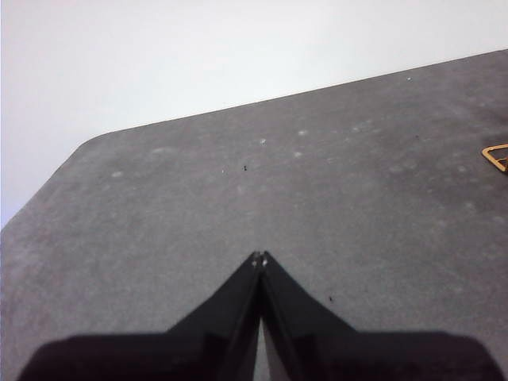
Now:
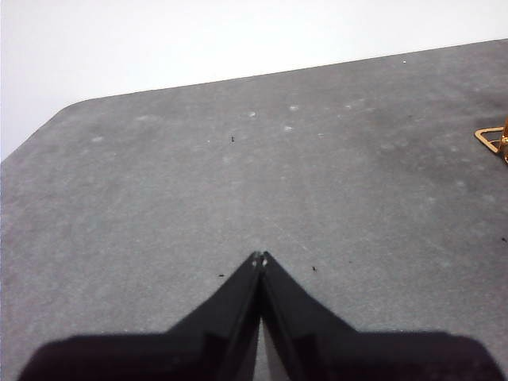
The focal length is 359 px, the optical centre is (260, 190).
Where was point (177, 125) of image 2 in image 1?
[191, 155]
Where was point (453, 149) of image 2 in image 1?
[461, 169]
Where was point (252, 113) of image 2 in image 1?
[263, 140]
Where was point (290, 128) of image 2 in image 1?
[300, 154]
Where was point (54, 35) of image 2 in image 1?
[71, 76]
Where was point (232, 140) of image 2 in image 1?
[245, 168]
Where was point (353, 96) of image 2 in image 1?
[360, 118]
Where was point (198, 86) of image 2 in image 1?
[210, 115]
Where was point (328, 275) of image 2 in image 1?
[344, 305]
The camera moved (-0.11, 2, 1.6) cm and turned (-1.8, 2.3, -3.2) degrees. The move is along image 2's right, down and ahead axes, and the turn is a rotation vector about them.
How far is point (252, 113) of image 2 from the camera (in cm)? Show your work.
Same point in image 1: (263, 140)
Lens distortion: small
Corrected for the turn = (263, 140) rotated by (1.8, -2.3, 3.2) degrees = (252, 128)
Parallax in y = 128 - 113 = 15 px
Pixels from centre = 128 - 190 = -62 px
Depth = (focal length × move down - pixels from centre × move ahead) / parallax = (359 × 2 - (-62) × 1.6) / 15 = (718 - (-99.2)) / 15 = 817.2 / 15 = 54.5 cm
